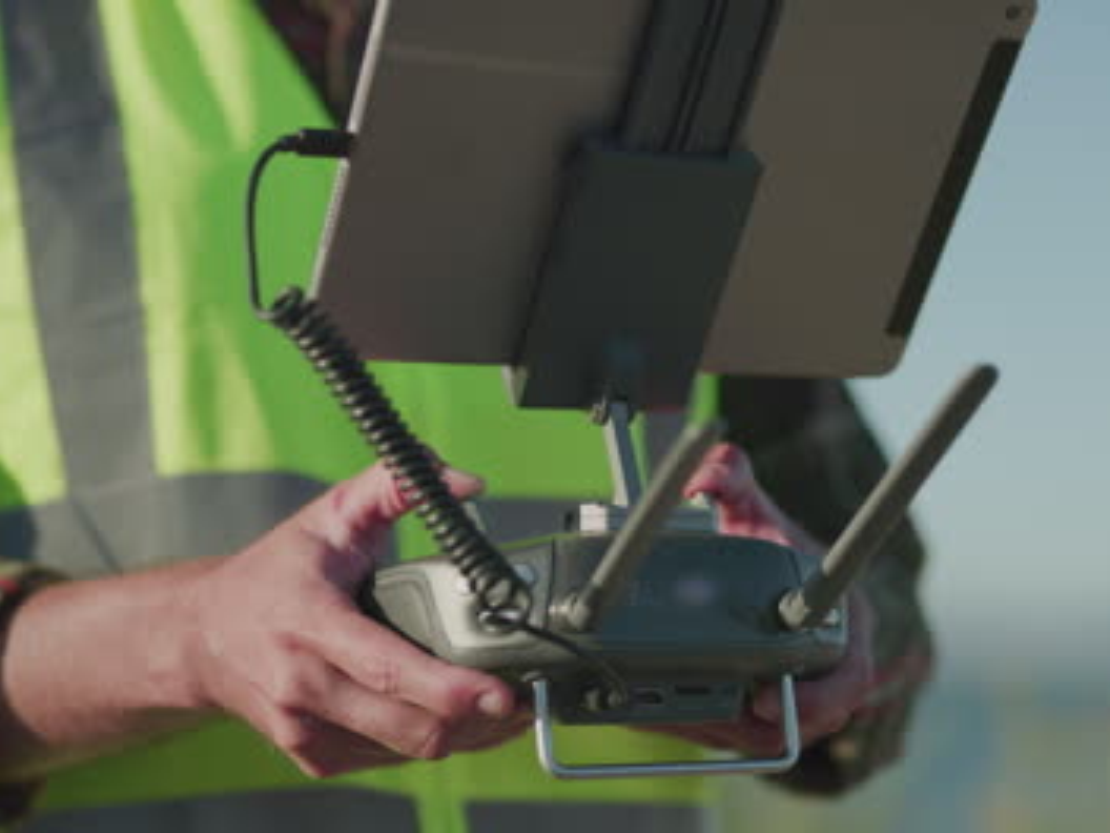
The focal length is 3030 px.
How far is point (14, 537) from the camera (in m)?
1.40
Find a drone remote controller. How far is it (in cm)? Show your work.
Pixel: (660, 601)
Edge pixels: (420, 645), (988, 392)
Size in the image = sqrt((988 - 420)^2 + (645 - 392)^2) = 622 px
Actual size ≈ 19.7 cm
Distance from the camera = focal length * actual size / size in the image = 3030 * 19.7 / 622 = 96.0 cm
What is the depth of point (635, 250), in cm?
101.8
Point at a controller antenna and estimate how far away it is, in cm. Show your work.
Pixel: (887, 506)
Edge pixels: (793, 629), (991, 367)
Size in the image = sqrt((991 - 793)^2 + (629 - 367)^2) = 328 px
Actual size ≈ 10.1 cm
Distance from the camera = focal length * actual size / size in the image = 3030 * 10.1 / 328 = 93.3 cm
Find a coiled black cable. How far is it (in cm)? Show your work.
Pixel: (392, 433)
Edge pixels: (253, 168), (613, 705)
Size in the image = sqrt((613 - 253)^2 + (705 - 168)^2) = 647 px
Actual size ≈ 20.7 cm
Distance from the camera = focal length * actual size / size in the image = 3030 * 20.7 / 647 = 96.9 cm
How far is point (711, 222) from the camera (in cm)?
102.9
